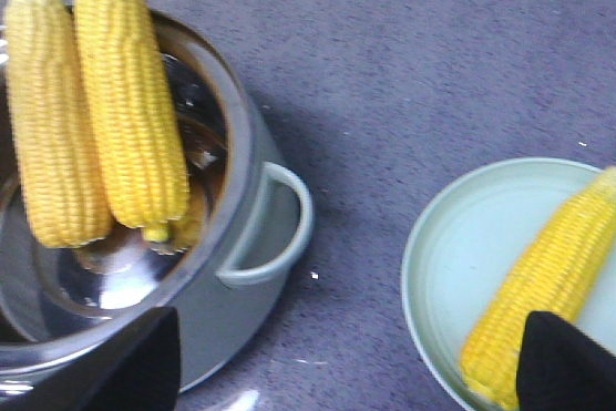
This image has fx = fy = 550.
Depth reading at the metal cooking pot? Roughly 37.9 centimeters from the viewpoint.
